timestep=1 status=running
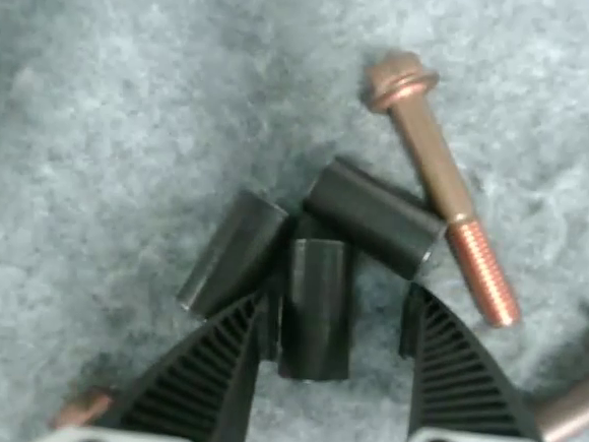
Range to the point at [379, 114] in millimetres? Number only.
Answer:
129
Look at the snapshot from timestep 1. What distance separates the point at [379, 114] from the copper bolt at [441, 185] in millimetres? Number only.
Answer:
28
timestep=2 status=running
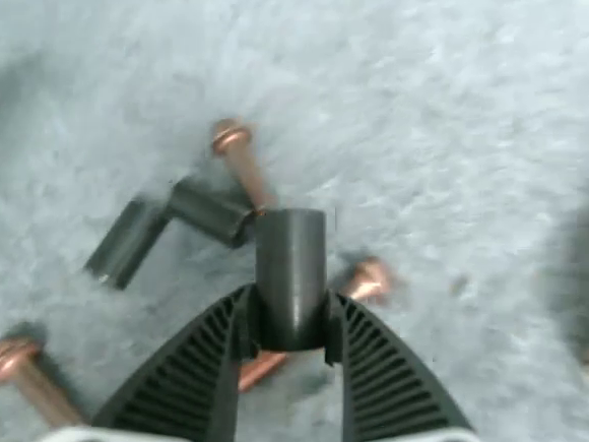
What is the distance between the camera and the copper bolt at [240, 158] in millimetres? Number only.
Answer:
201
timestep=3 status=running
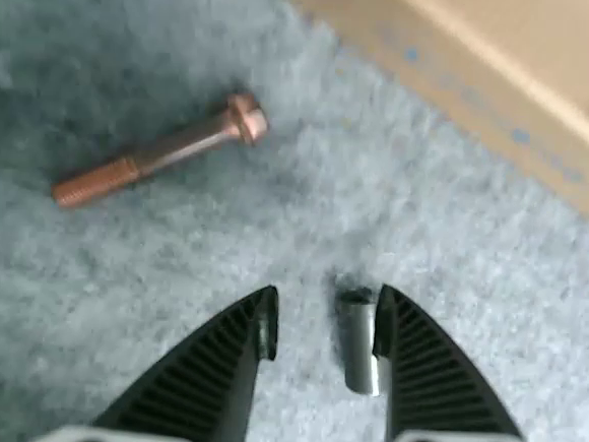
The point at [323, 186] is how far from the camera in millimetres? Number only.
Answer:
164
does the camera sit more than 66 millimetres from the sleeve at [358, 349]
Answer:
Yes.
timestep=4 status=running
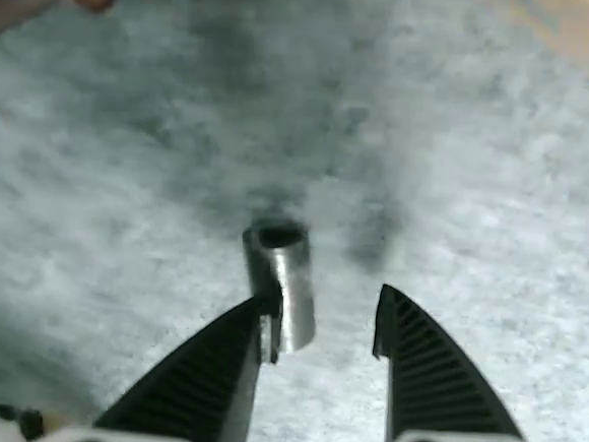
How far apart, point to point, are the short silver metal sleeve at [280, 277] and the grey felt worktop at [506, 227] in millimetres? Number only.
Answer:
60
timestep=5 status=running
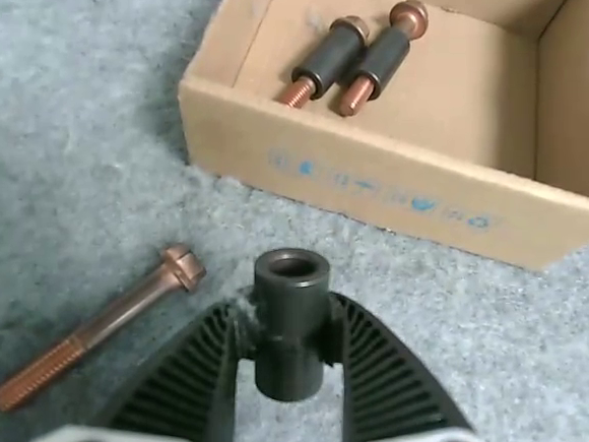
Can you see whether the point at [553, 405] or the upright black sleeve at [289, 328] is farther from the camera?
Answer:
point at [553, 405]
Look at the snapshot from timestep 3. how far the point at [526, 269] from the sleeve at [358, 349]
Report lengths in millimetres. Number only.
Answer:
73
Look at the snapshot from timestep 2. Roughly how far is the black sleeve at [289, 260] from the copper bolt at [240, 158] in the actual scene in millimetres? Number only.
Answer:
87
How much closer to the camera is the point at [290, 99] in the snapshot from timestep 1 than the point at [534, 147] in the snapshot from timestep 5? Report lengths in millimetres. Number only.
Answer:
84
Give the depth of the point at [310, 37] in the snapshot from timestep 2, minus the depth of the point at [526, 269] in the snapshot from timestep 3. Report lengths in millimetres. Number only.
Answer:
69
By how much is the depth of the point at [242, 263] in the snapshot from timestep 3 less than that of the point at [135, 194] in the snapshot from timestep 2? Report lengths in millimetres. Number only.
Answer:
44
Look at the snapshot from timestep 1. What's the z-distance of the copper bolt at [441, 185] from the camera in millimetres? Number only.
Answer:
115
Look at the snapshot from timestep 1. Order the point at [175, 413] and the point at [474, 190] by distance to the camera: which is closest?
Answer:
point at [175, 413]
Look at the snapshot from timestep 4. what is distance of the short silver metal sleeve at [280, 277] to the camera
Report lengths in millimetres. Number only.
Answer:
119
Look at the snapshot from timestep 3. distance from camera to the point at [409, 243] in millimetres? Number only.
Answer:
169
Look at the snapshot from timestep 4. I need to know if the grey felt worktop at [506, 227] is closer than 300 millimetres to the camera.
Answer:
Yes.
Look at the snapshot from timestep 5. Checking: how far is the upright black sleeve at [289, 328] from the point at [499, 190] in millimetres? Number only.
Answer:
86
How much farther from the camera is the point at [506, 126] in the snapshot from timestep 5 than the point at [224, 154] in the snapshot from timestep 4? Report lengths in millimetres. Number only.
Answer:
105
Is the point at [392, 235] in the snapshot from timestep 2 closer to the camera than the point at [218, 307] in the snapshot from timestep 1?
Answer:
No.
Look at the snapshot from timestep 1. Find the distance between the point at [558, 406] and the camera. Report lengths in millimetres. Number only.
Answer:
105
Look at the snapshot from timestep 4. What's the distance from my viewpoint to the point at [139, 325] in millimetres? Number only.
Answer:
148
